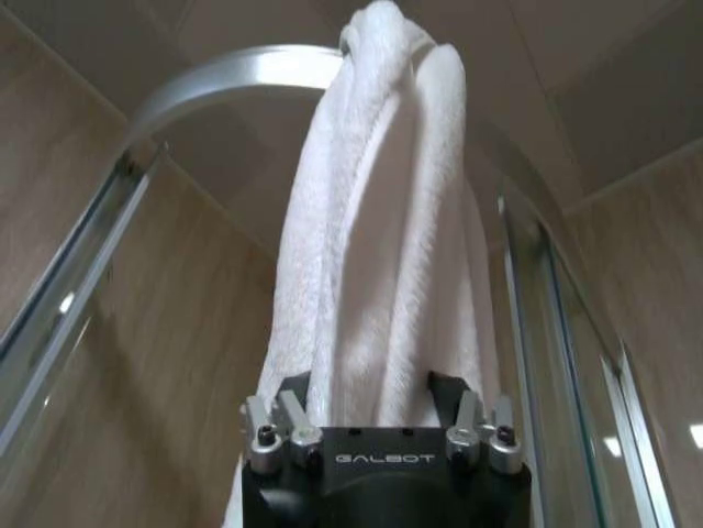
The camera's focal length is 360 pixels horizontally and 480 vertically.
**Question:** Find the real distance, not the image one, between the spot at (668,332) and the spot at (79,372). Answer in m. Roughly is fine.
**Answer:** That's roughly 1.24 meters.

**Question:** Is the spot at (192,151) less than 0.54 meters away from where the picture was taken?
**Answer:** no

**Question:** Please tell me the depth of the spot at (668,332) as seen from the camera. Answer in m. Roughly is fine.
**Answer:** Depth: 0.75 meters.

**Question:** which is nearer, the spot at (79,372) or the spot at (595,259)
**Answer:** The spot at (79,372) is closer.

**Question:** Given 0.9 meters, is the spot at (261,243) nearer the camera than that?
**Answer:** no

**Question:** how far away is the spot at (472,36) from the camera in this shot
Answer in m. Roughly is fine.
**Answer:** About 0.79 meters from the camera.

**Question:** Quick one: depth of the spot at (121,450) (m)? Roughly is fine.
**Answer:** Looks like 0.76 meters.

